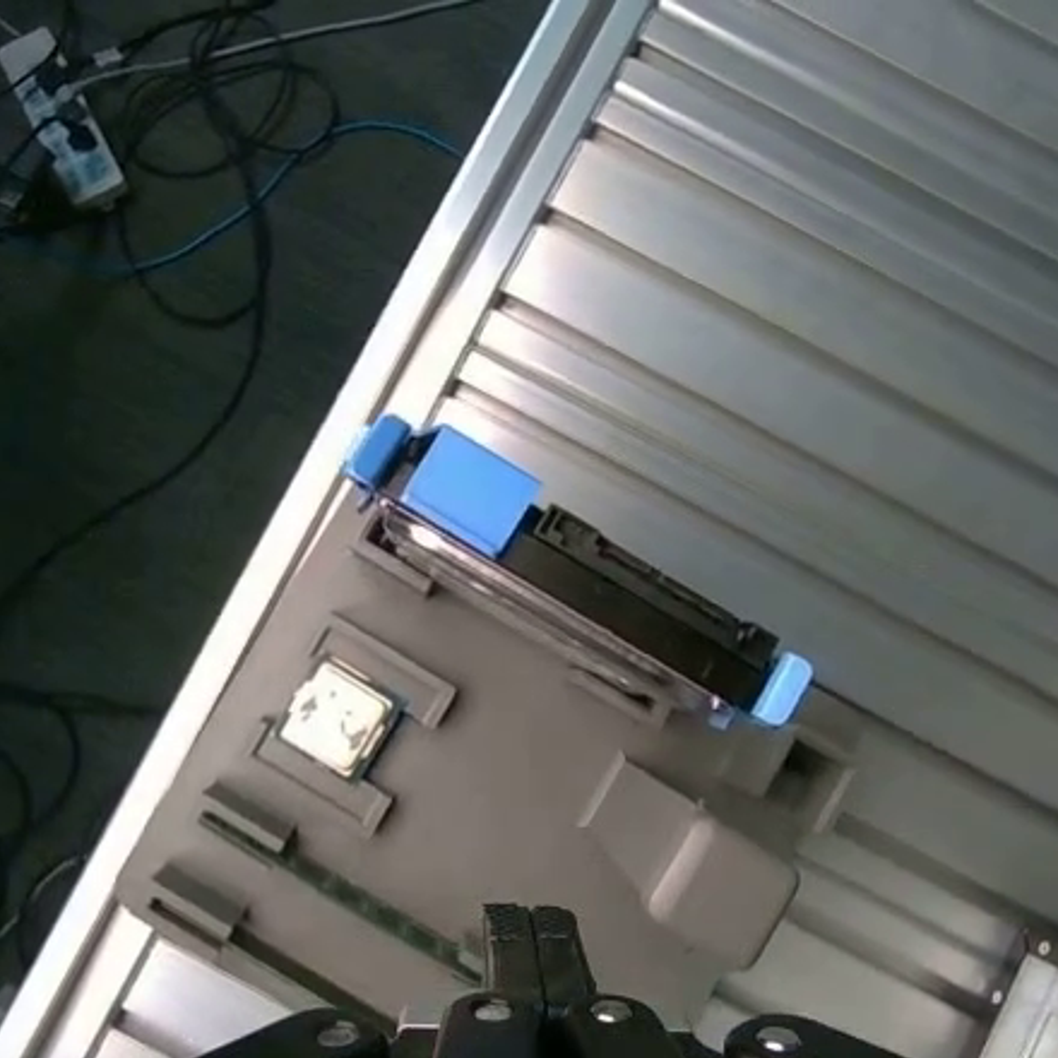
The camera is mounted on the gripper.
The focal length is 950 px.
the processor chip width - 4 centimetres
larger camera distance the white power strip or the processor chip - The white power strip
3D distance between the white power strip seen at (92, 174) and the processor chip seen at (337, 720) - 110 centimetres
